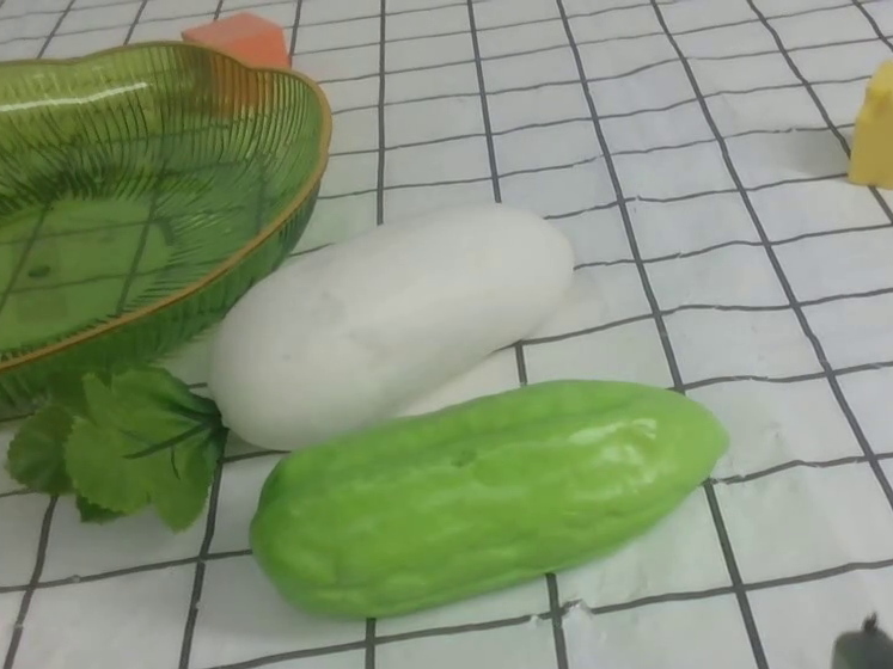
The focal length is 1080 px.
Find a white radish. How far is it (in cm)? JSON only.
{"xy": [386, 315], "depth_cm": 31.7}
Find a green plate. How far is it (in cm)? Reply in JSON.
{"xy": [14, 239], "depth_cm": 44.8}
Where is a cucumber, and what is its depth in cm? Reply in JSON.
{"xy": [494, 490], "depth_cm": 26.1}
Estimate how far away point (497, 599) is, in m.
0.288
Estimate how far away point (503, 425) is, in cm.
26.9
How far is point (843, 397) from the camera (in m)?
0.332
